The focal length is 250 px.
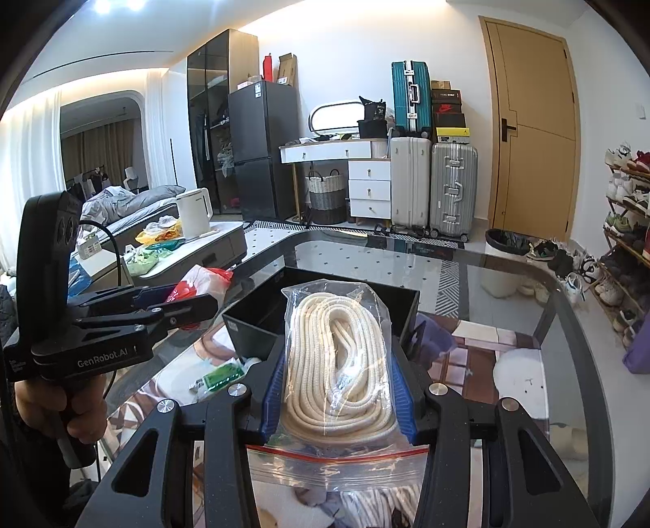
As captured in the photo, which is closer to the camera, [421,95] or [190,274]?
[190,274]

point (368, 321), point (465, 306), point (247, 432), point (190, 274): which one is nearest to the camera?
point (247, 432)

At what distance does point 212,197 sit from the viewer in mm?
2649

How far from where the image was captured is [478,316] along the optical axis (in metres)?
0.339

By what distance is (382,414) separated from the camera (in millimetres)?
92

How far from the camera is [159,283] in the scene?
2.475 feet

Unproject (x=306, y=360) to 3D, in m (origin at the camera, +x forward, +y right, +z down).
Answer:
(0.107, -0.014, 0.035)

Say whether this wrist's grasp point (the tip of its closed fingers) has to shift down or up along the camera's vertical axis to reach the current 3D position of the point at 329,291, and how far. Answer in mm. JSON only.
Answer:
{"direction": "up", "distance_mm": 31}

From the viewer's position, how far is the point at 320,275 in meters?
0.303

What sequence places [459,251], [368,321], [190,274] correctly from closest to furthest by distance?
1. [368,321]
2. [190,274]
3. [459,251]

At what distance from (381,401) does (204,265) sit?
1.043m

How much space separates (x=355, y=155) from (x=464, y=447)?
199.8cm

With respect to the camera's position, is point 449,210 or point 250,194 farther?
point 250,194

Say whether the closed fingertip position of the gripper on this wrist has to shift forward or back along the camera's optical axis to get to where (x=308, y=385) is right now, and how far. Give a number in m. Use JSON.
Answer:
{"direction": "back", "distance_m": 0.030}

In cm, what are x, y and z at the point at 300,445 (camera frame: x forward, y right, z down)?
(8.6, -1.5, 6.8)

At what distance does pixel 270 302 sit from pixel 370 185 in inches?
69.46

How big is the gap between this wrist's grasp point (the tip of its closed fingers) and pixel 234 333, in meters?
0.155

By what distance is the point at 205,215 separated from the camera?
1051 millimetres

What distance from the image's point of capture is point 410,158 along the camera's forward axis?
5.245 ft

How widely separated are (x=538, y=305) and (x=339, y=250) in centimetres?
44.3

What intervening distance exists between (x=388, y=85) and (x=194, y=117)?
7.242ft

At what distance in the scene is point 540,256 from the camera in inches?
54.25

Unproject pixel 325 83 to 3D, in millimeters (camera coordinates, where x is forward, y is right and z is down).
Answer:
(1850, -115, -1922)

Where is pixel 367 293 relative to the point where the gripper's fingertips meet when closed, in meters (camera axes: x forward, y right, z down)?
(0.009, 0.016, -0.030)

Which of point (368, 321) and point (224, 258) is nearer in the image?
point (368, 321)

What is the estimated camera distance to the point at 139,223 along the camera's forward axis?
135.4cm

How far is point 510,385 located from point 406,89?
191.5 cm
